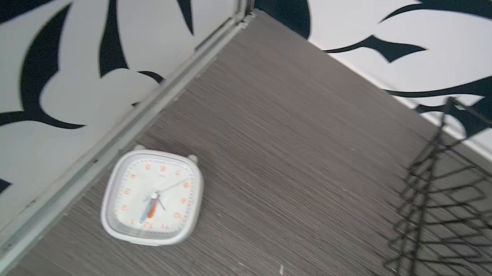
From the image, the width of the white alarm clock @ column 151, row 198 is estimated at 96 mm.
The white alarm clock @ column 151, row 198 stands 48 mm high.
